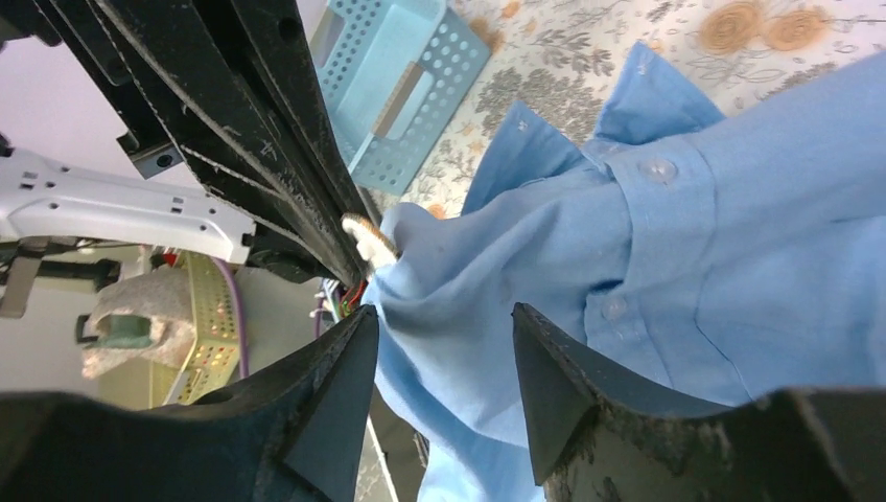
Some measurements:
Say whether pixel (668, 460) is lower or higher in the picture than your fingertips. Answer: Lower.
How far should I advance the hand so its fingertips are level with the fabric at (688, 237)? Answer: 5.6 centimeters.
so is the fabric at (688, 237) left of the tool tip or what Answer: No.
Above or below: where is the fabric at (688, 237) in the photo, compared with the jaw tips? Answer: Above.
